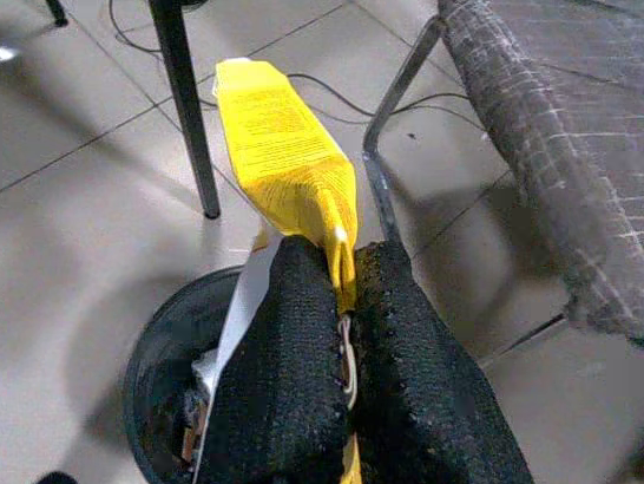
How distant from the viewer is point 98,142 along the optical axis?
827mm

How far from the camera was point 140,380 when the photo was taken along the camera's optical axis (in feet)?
1.500

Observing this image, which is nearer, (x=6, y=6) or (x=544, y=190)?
(x=544, y=190)

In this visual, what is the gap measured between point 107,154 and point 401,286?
2.797 ft

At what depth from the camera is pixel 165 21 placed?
0.429 m

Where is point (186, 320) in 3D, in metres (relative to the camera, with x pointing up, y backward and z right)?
(-0.084, -0.513, -0.146)

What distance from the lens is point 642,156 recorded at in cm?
39.7

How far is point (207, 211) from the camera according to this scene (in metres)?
0.773

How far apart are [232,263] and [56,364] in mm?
286

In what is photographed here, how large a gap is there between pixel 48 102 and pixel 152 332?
0.624 metres

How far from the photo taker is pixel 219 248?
0.764 meters

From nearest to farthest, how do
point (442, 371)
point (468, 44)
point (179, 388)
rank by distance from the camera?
point (442, 371), point (468, 44), point (179, 388)

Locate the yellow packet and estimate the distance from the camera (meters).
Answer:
[282, 161], 0.117 meters

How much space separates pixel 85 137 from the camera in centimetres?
82.9

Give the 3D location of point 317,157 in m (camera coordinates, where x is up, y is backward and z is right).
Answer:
(0.021, -0.117, -0.001)

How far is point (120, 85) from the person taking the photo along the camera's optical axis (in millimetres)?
882

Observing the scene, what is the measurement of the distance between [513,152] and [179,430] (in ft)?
1.541

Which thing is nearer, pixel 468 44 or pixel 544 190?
pixel 544 190
